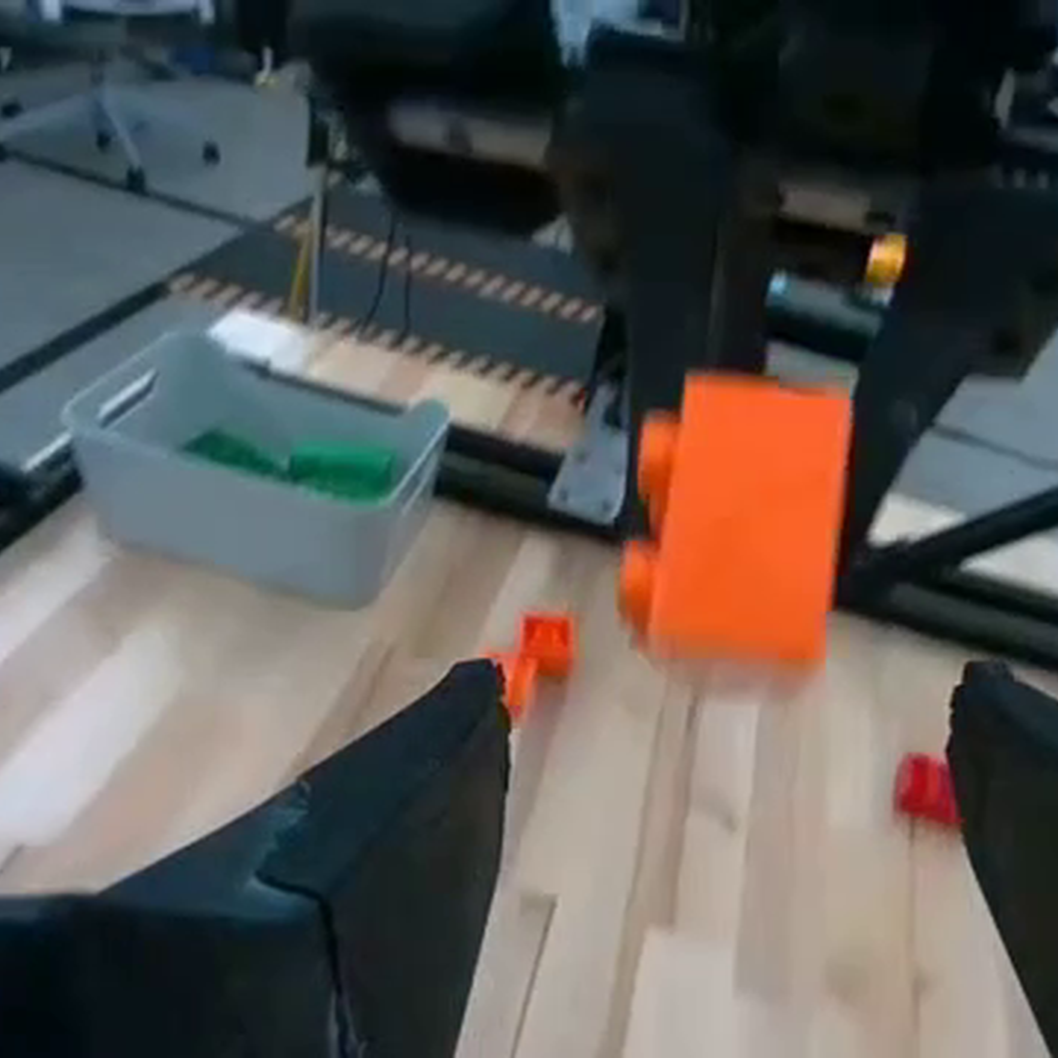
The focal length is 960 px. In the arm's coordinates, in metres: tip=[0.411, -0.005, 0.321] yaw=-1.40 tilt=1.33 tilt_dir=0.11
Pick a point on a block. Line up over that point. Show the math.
Block: at (745, 515)
Where the gripper would land: (733, 703)
Error right in the picture ~ -0.003 m
Error up in the picture ~ 0.015 m
Picture right, in the arm's axes = (cos(yaw), sin(yaw)) = (cos(-1.40), sin(-1.40)) = (0.170, -0.985)
Picture up, in the arm's axes = (-sin(yaw), cos(yaw)) = (0.985, 0.170)
Move = error right * picture right + error up * picture up = -0.003 * (0.170, -0.985) + 0.015 * (0.985, 0.170) = (0.014, 0.006) m
Target = tip + move = (0.411, -0.005) + (0.014, 0.006) = (0.425, 0.001) m
Distance to move = sqrt(0.014**2 + 0.006**2) = 0.015 m
Already lined up (within 0.02 m)? 0.015 < 0.02, so yes
